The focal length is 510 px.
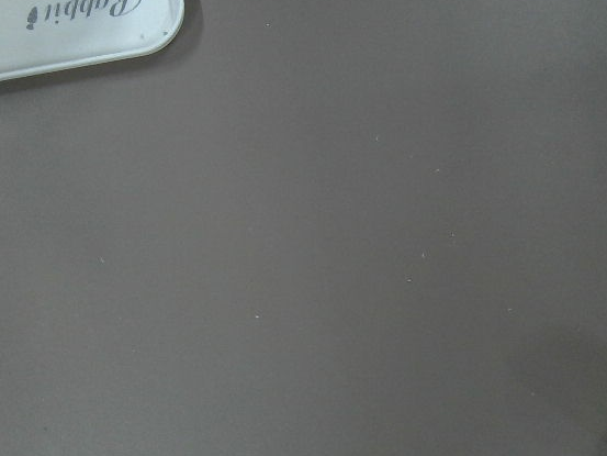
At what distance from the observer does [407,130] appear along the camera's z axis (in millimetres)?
358

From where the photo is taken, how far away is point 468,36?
36.0 centimetres

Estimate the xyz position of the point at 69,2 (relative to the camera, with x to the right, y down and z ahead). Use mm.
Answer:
(-168, -162, 363)

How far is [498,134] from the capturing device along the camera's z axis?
35.6 cm

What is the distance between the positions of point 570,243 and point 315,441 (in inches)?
8.69

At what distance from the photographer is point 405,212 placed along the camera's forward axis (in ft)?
1.165

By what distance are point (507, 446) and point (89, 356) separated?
0.959ft

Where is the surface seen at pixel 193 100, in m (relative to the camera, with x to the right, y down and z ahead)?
(-0.078, -0.090, 0.361)

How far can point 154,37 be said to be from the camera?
14.21 inches

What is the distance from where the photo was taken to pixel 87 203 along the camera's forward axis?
0.359 m

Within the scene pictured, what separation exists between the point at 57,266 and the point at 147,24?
0.182m

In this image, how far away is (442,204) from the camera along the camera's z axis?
0.355 m

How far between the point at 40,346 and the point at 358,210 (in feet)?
0.791

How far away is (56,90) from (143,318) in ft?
0.570

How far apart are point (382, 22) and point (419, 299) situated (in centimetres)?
19.6

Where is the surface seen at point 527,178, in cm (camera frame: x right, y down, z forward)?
(15.5, -3.4, 35.5)

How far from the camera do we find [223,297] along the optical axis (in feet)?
1.162

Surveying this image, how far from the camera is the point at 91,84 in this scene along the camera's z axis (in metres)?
0.362
